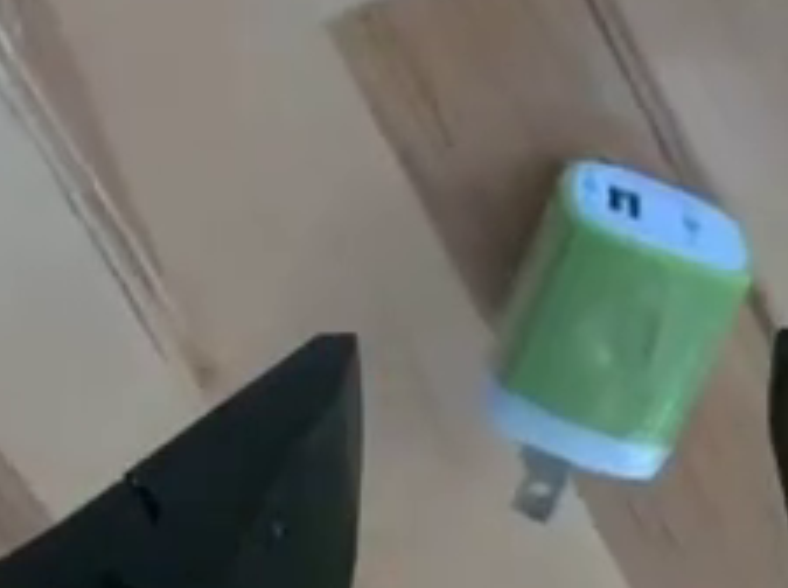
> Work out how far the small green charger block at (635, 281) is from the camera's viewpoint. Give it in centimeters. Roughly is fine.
About 15 cm.
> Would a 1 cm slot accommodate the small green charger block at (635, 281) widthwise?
No.
